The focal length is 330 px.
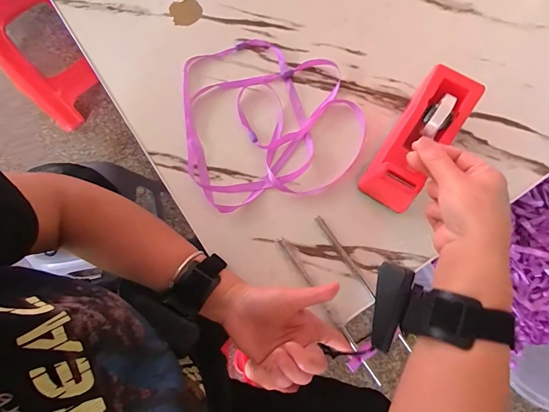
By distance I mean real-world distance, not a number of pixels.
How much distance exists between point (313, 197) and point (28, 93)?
3.692ft

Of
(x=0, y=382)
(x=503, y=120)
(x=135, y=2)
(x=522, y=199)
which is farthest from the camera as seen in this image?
(x=522, y=199)

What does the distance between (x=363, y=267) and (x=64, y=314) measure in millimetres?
287

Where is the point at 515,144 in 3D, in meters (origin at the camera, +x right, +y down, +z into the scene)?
(0.298, -0.076, 0.406)

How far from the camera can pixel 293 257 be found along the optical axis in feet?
1.232

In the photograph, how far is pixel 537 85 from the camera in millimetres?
426

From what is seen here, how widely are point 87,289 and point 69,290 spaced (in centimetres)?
1.2

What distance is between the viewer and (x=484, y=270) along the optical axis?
22.8 centimetres

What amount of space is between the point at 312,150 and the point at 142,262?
0.232 meters

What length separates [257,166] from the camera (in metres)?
0.399

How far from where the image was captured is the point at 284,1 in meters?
0.449

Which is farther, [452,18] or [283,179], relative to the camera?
[452,18]

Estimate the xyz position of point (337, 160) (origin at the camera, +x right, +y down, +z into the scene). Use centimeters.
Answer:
(7.7, -5.5, 39.9)

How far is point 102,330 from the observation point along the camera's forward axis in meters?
0.228

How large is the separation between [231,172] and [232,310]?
163 millimetres

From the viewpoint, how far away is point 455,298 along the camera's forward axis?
23.0 cm

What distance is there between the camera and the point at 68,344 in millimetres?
211

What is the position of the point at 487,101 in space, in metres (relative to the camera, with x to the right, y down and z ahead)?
(0.274, -0.134, 0.423)

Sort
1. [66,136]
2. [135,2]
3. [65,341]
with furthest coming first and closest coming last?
[66,136] > [135,2] > [65,341]

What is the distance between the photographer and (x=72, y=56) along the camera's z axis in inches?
51.13

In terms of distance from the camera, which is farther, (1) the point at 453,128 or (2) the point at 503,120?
(2) the point at 503,120

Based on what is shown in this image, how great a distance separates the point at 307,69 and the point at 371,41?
9.6 centimetres

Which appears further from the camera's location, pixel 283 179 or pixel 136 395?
pixel 283 179
